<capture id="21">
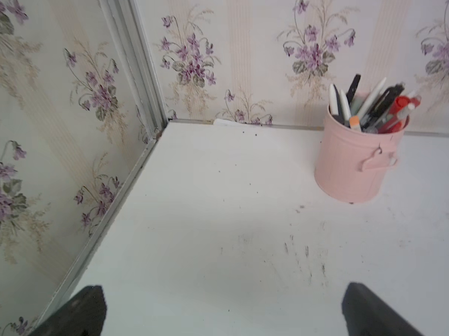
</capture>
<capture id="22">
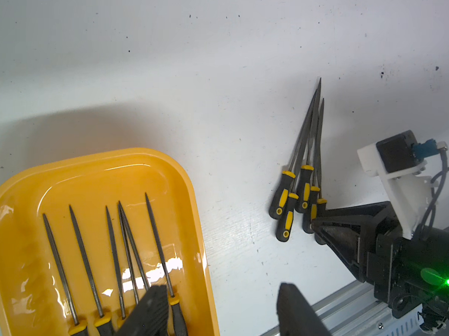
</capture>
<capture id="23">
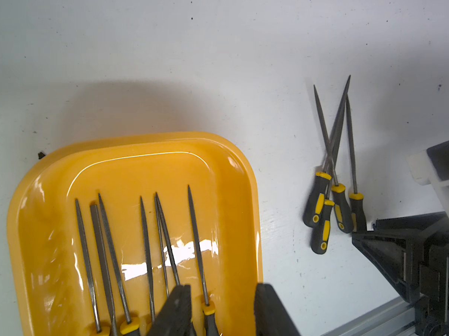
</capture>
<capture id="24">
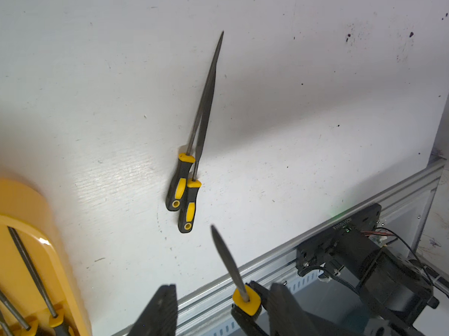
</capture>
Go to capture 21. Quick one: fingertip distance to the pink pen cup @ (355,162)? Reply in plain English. 26.7 cm.
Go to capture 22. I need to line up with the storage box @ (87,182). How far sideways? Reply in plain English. Around 14.5 cm to the left.
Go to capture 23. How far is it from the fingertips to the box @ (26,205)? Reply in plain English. I'd put it at 13.8 cm.
